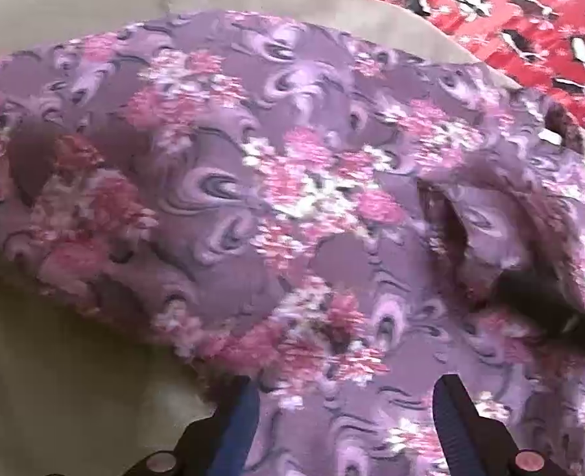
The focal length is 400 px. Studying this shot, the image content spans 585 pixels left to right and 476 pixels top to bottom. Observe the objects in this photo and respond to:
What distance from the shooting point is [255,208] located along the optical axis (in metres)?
0.149

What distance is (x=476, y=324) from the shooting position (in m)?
0.167

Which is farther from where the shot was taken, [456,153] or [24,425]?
[456,153]

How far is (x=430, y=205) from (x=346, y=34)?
0.388ft

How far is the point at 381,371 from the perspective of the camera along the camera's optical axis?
0.471 ft

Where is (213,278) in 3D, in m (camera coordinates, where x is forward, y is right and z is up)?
(0.129, -0.026, -0.013)

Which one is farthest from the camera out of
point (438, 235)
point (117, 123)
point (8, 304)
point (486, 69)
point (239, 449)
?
point (486, 69)

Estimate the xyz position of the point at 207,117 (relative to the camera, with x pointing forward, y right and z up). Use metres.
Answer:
(0.159, -0.036, 0.050)

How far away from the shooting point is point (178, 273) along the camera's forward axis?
124 millimetres

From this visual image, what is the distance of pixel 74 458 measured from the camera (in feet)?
0.323

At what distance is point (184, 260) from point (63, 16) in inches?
6.38

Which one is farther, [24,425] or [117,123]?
[117,123]

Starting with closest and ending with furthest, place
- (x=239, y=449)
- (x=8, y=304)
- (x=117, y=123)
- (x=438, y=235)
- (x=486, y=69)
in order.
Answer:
1. (x=239, y=449)
2. (x=8, y=304)
3. (x=117, y=123)
4. (x=438, y=235)
5. (x=486, y=69)

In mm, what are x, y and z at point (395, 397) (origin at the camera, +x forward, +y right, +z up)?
(140, 39, -61)

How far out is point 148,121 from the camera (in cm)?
15.4

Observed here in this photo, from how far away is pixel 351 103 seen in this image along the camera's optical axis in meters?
0.191

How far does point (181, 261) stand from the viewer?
126 millimetres

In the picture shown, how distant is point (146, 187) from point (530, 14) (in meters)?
0.403

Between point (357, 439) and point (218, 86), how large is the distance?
154 millimetres

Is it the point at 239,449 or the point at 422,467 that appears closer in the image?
the point at 239,449

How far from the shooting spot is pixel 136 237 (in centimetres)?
12.6

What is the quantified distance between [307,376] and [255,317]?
0.028 m

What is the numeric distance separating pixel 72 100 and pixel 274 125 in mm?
91
